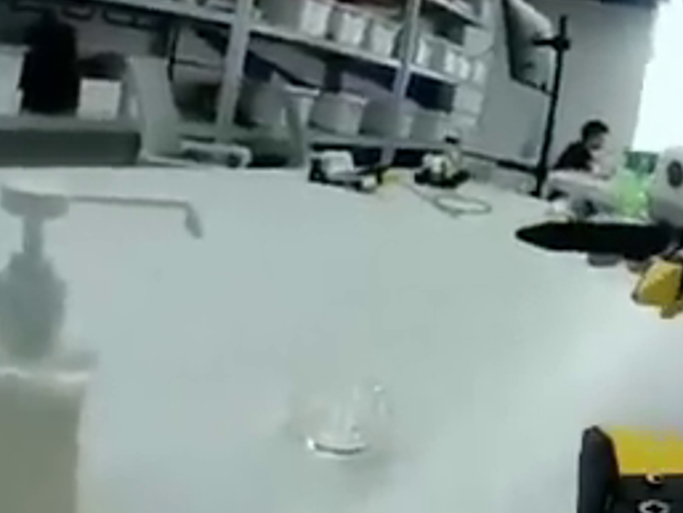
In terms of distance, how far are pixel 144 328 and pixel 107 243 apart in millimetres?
246

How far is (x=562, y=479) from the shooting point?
1.285 feet

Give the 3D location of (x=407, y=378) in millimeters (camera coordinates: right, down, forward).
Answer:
(64, 116, 523)

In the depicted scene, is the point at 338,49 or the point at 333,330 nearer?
the point at 333,330

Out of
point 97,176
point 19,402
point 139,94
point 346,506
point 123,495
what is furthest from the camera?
point 139,94

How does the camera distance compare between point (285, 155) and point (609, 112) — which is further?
point (609, 112)

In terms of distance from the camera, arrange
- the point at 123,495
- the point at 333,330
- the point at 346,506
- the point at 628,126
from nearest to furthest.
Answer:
the point at 123,495, the point at 346,506, the point at 333,330, the point at 628,126

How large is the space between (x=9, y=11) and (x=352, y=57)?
2.22m

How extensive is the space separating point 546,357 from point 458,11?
4153mm

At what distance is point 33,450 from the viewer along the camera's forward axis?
19.7cm

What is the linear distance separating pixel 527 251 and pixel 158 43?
9.224 ft

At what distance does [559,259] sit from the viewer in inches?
44.05

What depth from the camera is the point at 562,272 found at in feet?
3.30

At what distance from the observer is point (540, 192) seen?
227.3cm

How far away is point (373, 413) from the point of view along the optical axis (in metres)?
0.43

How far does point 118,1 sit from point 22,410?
7.870 ft

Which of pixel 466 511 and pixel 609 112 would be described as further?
pixel 609 112

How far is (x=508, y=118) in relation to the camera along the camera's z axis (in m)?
5.03

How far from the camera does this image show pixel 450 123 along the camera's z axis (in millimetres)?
4730

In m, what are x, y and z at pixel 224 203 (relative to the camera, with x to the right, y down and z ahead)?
(-0.218, -0.099, 1.032)

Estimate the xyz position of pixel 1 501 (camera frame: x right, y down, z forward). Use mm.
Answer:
(-145, 115, 201)

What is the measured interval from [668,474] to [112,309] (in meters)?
0.52

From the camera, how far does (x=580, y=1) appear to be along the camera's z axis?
501.1cm
